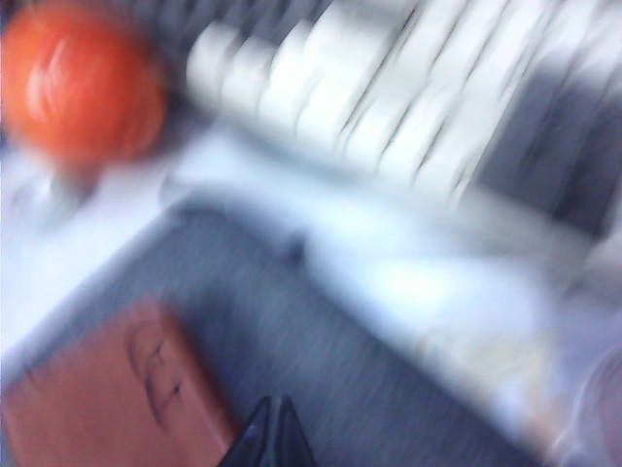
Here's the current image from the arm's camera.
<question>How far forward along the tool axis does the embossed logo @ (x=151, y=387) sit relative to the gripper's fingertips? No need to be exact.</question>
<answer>4 centimeters</answer>
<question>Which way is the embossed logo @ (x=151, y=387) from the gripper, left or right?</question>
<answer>Left</answer>
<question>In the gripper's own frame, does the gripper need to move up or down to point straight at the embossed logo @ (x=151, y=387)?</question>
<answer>Down</answer>
